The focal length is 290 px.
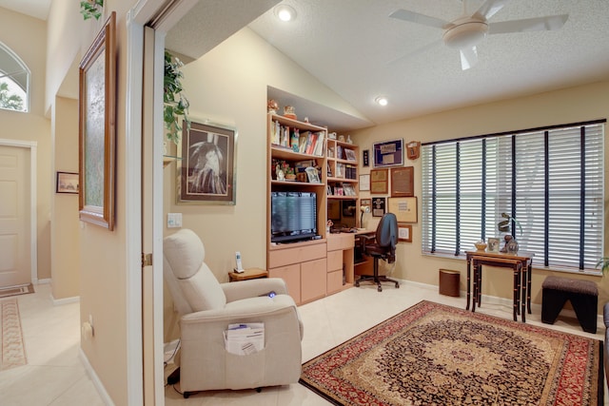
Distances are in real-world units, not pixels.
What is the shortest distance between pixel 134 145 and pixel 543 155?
4.15 metres

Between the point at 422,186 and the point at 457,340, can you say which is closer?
the point at 457,340

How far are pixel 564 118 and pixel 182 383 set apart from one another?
4454mm

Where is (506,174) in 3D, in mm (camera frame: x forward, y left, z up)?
(3705, -2542, 359)

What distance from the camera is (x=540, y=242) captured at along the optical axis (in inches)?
137

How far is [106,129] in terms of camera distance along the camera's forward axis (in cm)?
157

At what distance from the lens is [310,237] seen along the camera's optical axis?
379 cm

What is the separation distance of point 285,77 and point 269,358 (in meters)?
2.88

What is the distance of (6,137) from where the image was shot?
397 cm

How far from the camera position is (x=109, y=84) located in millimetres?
1538

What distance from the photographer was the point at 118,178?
1.52 metres

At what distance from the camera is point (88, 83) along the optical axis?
1.92 meters

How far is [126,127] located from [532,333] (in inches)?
146

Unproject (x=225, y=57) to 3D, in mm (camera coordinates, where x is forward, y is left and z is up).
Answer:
(2873, 765, 1419)

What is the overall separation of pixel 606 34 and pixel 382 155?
8.69ft

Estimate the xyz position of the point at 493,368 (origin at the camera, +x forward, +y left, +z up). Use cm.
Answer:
(220, -141, -123)

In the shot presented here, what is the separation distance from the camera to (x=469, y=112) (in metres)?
3.95

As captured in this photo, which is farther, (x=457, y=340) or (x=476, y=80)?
(x=476, y=80)

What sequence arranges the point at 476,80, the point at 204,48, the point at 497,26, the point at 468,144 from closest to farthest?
the point at 497,26 → the point at 204,48 → the point at 476,80 → the point at 468,144

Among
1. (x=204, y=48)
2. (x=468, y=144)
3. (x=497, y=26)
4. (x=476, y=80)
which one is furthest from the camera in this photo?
(x=468, y=144)

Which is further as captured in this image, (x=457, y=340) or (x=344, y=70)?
(x=344, y=70)

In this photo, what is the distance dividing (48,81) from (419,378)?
18.0 ft

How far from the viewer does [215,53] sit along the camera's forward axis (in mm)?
2797
